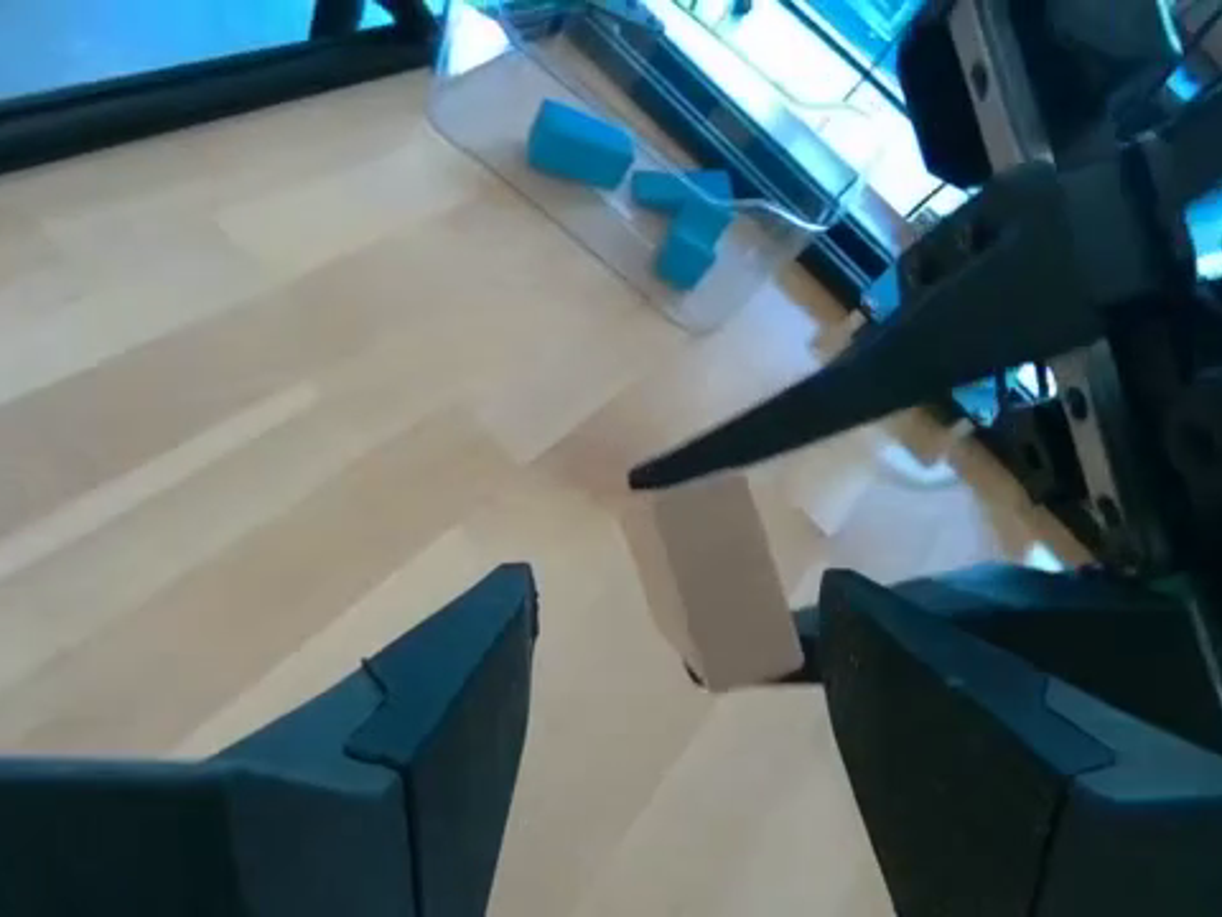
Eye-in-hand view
What is the maximum extent of the blue block seen at 581,151?
Answer:
Around 6.5 cm.
Looking at the picture, what's the actual width of the blue block seen at 581,151?
Answer:
Around 3.8 cm.
How far should the jaws open to grab the wood block seen at 696,533?
Answer:
Around 2.1 cm.
